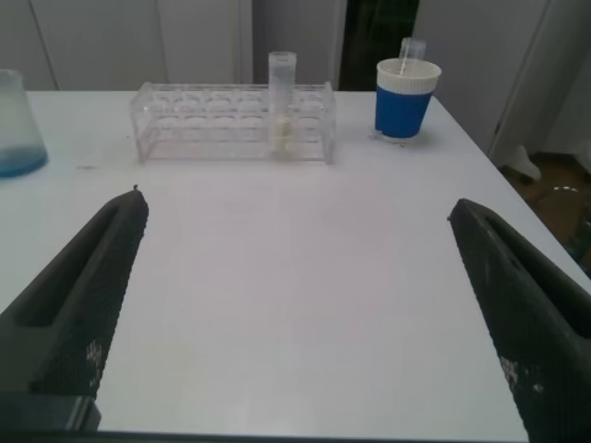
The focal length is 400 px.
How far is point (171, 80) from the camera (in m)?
1.377
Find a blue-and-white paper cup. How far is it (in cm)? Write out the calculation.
Location: (406, 90)
Edge pixels: (407, 138), (409, 60)
Size in pixels = sqrt((409 - 407)^2 + (138 - 60)^2) = 78 px
Actual size ≈ 9.8 cm
Depth = focal length * actual size / size in pixels = 400 * 9.8 / 78 = 50.3 cm
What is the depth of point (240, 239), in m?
0.377
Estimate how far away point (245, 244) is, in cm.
37.2
